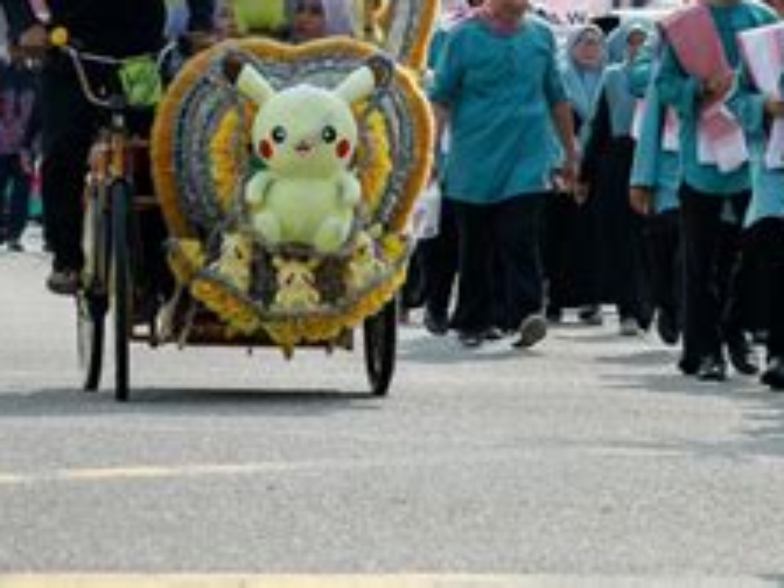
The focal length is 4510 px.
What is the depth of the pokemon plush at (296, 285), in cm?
1614.1
